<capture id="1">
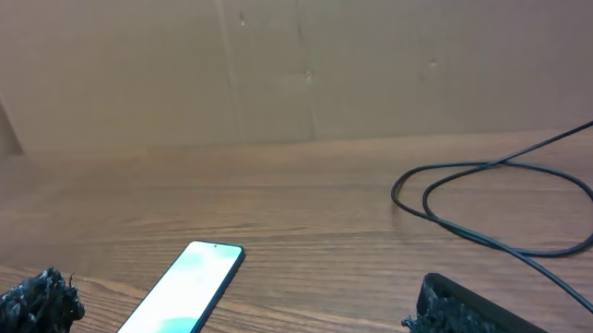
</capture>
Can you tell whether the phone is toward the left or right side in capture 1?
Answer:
left
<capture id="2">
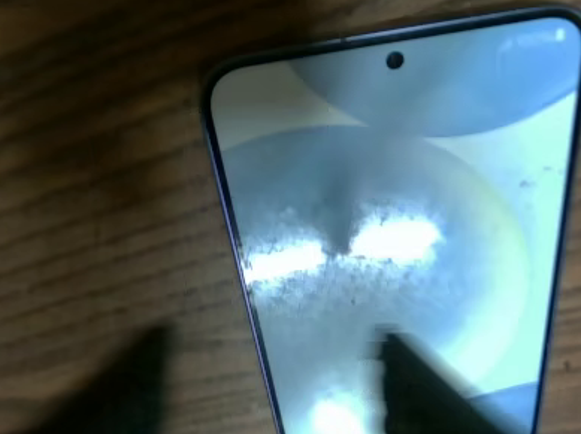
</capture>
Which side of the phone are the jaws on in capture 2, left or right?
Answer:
left
